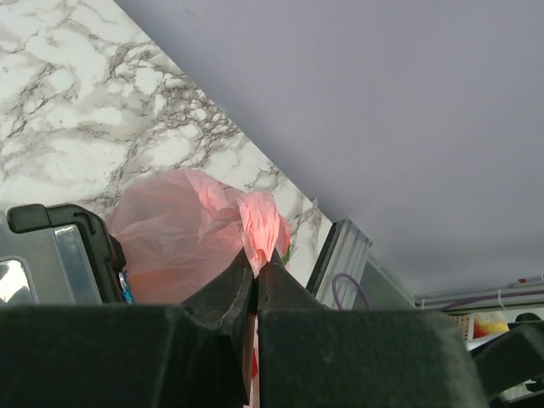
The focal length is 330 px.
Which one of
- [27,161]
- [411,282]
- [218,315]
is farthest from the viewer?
[411,282]

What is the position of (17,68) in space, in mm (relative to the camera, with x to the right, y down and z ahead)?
(-330, -179, 423)

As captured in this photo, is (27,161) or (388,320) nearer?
(388,320)

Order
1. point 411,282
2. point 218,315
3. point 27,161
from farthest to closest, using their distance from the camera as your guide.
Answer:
point 411,282 > point 27,161 > point 218,315

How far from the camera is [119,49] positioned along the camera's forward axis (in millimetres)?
522

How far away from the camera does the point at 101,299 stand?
0.727 ft

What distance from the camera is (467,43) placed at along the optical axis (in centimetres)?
41.5

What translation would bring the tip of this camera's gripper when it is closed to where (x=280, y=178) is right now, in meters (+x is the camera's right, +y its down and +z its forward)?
(0.018, -0.076, 0.502)

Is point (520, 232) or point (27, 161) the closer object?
point (27, 161)

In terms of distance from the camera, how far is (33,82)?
429 mm

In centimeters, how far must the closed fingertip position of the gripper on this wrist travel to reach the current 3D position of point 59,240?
14.7

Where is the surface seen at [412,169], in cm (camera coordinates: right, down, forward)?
(24.0, -6.7, 57.5)

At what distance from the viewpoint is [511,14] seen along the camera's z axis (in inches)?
14.91

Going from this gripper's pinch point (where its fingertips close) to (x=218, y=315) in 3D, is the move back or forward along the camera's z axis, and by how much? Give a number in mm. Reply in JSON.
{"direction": "back", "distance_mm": 79}

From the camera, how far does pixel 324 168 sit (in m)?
0.657

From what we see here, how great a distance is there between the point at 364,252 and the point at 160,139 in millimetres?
481

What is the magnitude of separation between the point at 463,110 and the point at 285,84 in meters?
0.277

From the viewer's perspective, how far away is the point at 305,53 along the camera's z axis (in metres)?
0.510

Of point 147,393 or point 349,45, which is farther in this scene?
point 349,45

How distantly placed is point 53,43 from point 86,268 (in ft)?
1.334

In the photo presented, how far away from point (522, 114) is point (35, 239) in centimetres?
55.9

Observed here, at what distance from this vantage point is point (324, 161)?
64.3 centimetres

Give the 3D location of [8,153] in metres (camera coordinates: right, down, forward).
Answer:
(-0.313, -0.064, 0.388)

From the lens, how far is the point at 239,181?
0.587 meters

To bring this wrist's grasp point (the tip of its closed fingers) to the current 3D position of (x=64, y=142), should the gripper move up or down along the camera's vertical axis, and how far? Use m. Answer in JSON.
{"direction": "up", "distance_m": 0.104}

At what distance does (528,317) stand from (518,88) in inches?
16.67

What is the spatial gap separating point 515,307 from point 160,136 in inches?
28.63
